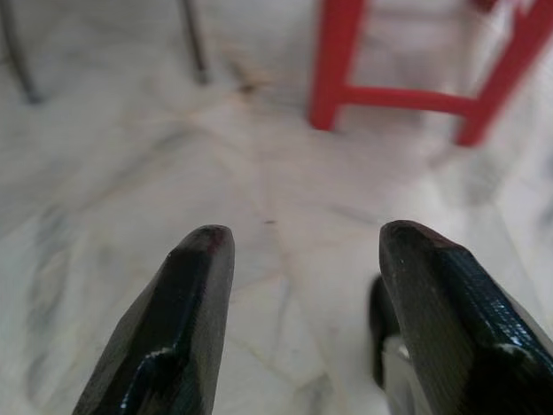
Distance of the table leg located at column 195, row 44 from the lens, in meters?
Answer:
0.768 m
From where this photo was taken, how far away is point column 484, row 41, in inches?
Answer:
31.0 in
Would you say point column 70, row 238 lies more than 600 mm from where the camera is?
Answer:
Yes
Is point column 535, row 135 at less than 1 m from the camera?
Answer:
Yes
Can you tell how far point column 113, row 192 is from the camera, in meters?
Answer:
0.823 m
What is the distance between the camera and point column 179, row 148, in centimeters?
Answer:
82.0 cm
